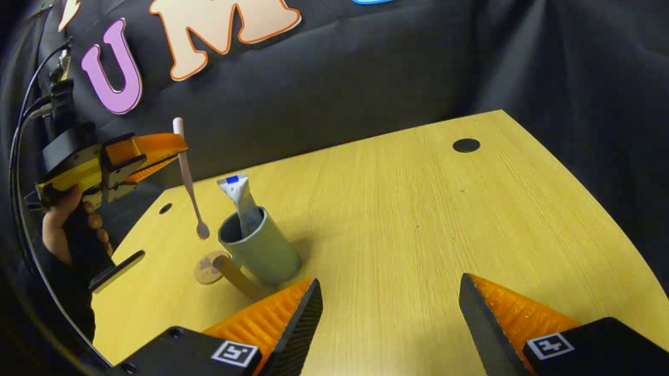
<question>Please determine how far apart the desktop located at (440, 230) and the toothpaste located at (238, 196) are. Answer in centimeters.</question>
<answer>26.7</answer>
<question>I'd like the distance from the camera to the toothpaste located at (238, 196). Answer in centimeters.</question>
<answer>32.9</answer>
<question>How far is the desktop located at (440, 230) from where the picture was taken? Answer in centimeters.</question>
<answer>34.1</answer>
